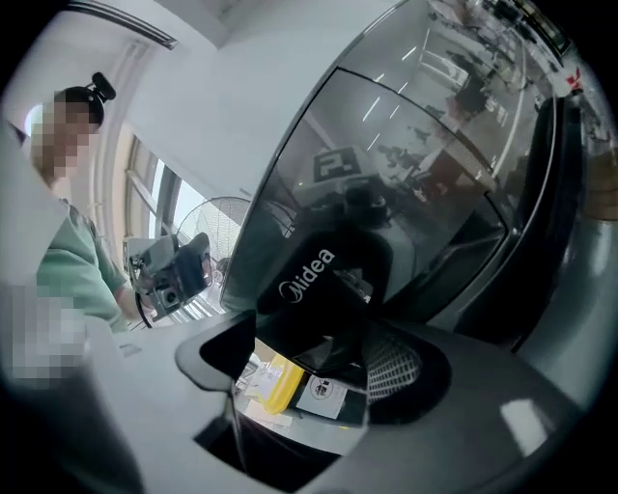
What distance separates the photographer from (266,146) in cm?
71.2

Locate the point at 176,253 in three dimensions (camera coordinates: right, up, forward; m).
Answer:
(-0.161, -0.013, 0.141)

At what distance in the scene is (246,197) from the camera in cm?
82.5

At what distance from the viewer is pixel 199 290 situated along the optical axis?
195mm

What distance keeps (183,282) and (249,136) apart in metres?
0.885

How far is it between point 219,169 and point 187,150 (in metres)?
0.414

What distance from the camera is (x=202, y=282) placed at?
200 mm

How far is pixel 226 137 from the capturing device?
73.6 cm

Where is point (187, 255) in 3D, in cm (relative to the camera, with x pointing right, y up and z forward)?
(-16.2, -1.7, 16.3)

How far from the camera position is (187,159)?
32.94 inches

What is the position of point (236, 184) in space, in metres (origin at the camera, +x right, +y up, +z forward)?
(-0.450, 0.358, 0.818)

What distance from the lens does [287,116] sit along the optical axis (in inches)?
25.19

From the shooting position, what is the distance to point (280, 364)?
2.035 ft

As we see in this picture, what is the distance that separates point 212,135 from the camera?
0.746 metres
